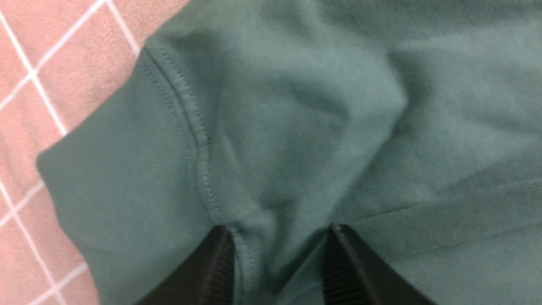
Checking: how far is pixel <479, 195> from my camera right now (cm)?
It's roughly 9.3 cm from the lens.
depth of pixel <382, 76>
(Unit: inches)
Maybe 3.8 in.
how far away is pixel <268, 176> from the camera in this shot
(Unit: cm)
I'd say 10.5 cm.
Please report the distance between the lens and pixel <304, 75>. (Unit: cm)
Roughly 9.7 cm from the viewpoint.
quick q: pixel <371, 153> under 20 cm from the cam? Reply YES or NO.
YES
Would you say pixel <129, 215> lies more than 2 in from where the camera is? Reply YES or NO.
YES
